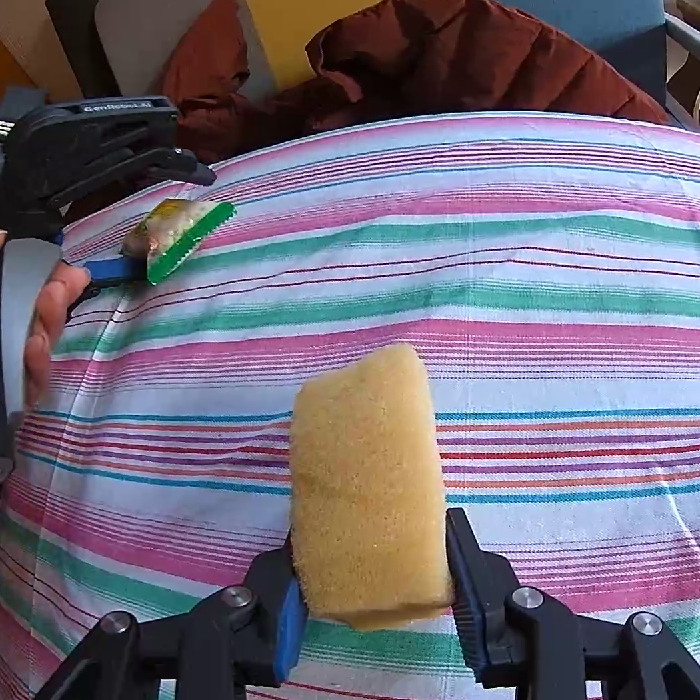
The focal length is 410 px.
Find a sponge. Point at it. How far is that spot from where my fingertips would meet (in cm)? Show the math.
Where the fingertips would meet: pixel (379, 524), depth ≈ 12.9 cm
Sponge: pixel (366, 470), depth ≈ 8.5 cm
Forward = object depth - fingertip depth = 8.5 - 12.9 = -4.4 cm
Right of the fingertips ≈ -0.3 cm
Down from the fingertips ≈ -2.4 cm
Distance = √(forward² + right² + down²) = √((-4.4)² + (-0.3)² + (-2.4)²) = 5.0 cm
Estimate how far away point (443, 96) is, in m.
0.317
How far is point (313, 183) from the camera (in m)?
0.223
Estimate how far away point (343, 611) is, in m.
0.076
